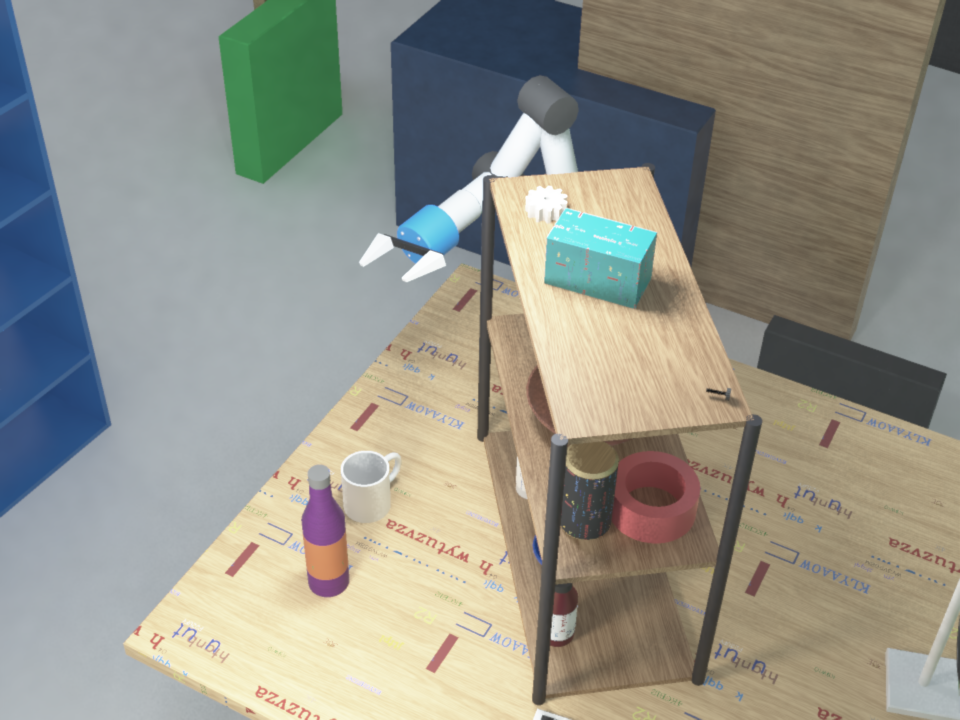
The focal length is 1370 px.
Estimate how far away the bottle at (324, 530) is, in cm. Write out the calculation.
Physical size ≈ 5.7 cm
Endpoints: (303, 533), (345, 528)
Apparent size = √((345 − 303)² + (533 − 528)²) = 42 px
Depth = focal length × physical size / apparent size = 1370 × 5.7 / 42 = 185.9 cm
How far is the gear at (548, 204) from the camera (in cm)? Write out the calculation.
Physical size ≈ 5.3 cm
Endpoints: (526, 203), (566, 206)
Apparent size = √((566 − 526)² + (206 − 203)²) = 40 px
Depth = focal length × physical size / apparent size = 1370 × 5.3 / 40 = 181.5 cm
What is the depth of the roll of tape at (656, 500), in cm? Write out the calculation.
Physical size ≈ 12.0 cm
Endpoints: (651, 542), (662, 452)
Apparent size = √((662 − 651)² + (542 − 452)²) = 91 px
Depth = focal length × physical size / apparent size = 1370 × 12.0 / 91 = 180.7 cm
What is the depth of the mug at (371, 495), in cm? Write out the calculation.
Physical size ≈ 10.6 cm
Endpoints: (371, 451), (371, 522)
Apparent size = 522 − 451 = 71 px
Depth = focal length × physical size / apparent size = 1370 × 10.6 / 71 = 204.5 cm
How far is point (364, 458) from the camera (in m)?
2.070
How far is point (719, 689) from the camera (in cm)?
186.2
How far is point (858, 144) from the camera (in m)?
3.248
